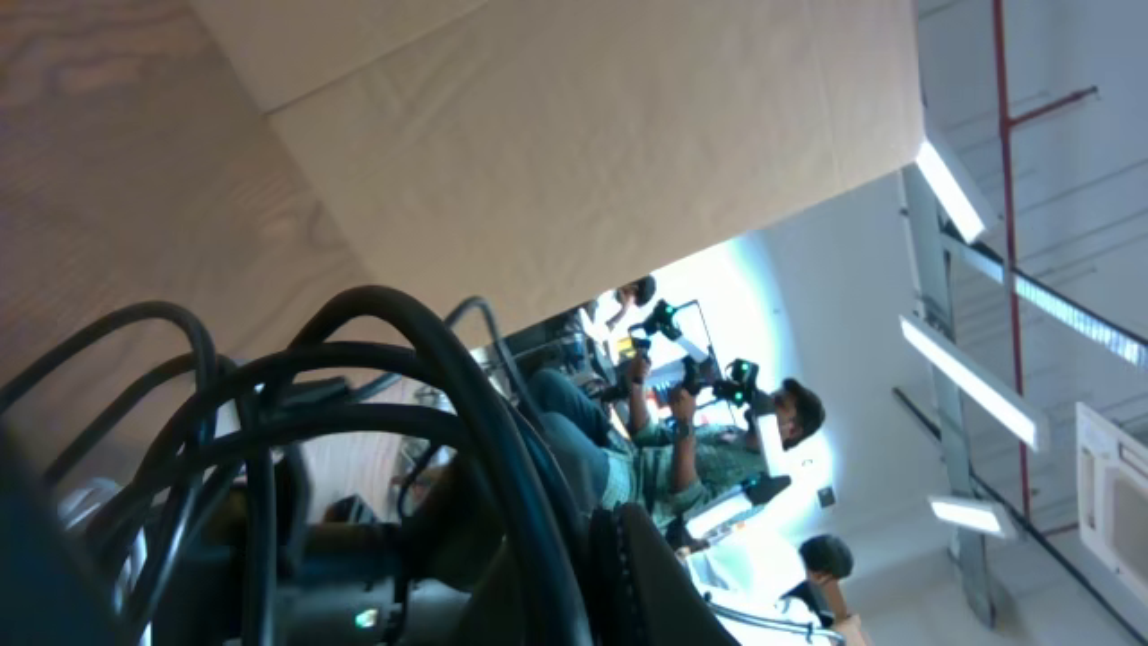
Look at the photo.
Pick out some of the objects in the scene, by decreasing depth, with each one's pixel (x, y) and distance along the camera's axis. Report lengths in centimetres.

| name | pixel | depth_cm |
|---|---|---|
| fluorescent ceiling light | [969, 514] | 381.8 |
| fluorescent ceiling light | [1025, 420] | 296.9 |
| fluorescent ceiling light | [942, 169] | 275.1 |
| brown cardboard box | [537, 158] | 76.5 |

